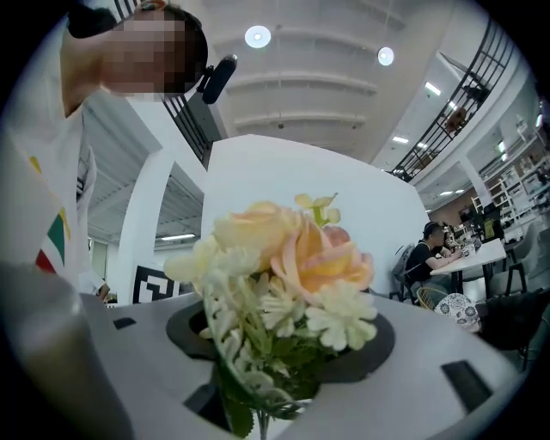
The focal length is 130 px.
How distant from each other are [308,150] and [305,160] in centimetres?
27.6

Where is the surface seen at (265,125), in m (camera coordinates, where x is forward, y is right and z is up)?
(4.345, -0.431, 3.701)

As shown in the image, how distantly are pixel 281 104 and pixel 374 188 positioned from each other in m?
4.317

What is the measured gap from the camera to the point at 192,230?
3.174m

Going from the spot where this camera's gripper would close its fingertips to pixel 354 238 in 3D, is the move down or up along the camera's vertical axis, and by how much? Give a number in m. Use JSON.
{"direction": "down", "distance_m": 0.177}

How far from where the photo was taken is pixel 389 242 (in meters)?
1.507

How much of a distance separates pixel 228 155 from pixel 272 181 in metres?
1.066

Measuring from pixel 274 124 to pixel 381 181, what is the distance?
4.351 meters

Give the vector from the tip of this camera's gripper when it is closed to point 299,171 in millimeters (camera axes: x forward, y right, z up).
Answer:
(1832, 369, 825)

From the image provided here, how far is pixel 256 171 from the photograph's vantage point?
6.427ft

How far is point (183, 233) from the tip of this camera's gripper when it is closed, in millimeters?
4065

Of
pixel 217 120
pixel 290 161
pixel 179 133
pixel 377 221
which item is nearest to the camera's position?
pixel 179 133

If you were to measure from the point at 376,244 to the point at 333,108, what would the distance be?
5.333m

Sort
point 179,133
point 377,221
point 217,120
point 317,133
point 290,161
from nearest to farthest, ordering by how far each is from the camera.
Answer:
1. point 179,133
2. point 377,221
3. point 290,161
4. point 217,120
5. point 317,133

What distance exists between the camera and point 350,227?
1.595 metres

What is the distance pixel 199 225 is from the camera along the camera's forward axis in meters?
3.085

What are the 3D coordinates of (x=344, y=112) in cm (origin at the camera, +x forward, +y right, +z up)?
(395.9, 272.1, 436.7)

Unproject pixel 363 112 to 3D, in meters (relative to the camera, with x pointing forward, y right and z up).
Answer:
(3.743, 3.550, 4.412)

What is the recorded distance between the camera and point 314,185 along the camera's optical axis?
6.036 ft

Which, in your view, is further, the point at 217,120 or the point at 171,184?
the point at 217,120

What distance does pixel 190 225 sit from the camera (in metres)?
3.045

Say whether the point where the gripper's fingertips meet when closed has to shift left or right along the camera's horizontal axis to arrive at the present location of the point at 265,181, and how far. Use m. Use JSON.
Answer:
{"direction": "left", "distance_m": 0.146}

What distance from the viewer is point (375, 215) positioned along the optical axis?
65.36 inches

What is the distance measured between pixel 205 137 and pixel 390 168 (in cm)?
723.8

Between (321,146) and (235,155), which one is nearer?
(235,155)

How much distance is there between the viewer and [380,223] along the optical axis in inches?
63.65

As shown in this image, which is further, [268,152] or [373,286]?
[268,152]
